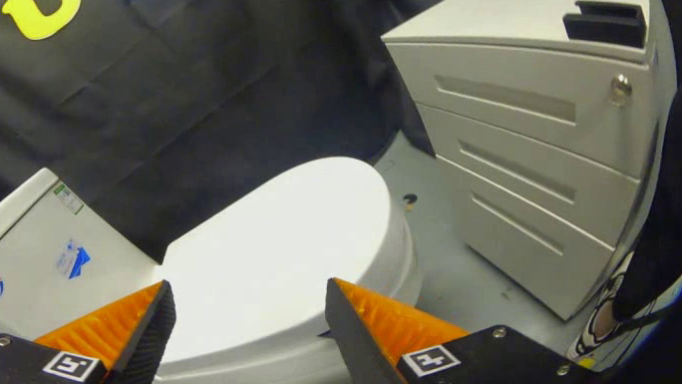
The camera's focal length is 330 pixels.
> Does the tank @ (35,261) lie beyond 11 centimetres of the camera? Write 1 for yes and 0 for no.
1
> Give the 3D distance separating the drawer cabinet @ (533,127) and the tank @ (35,261).
59.8 centimetres
> From the camera's point of view, which is nearer: the drawer cabinet @ (533,127) or point (23,55)?
the drawer cabinet @ (533,127)
> How far is point (233,166) from me, looking through this camera?
106.8 centimetres
> Using depth, how far is point (233,166) from point (266,24)?
56.9 centimetres
> Checking: how far is point (474,226) from my camera right now?
57.5 centimetres
> From the camera's point of view, is point (266,24) or point (32,196) farther away?
point (266,24)
> Depth of point (164,188) from the viewer?
100.5 centimetres
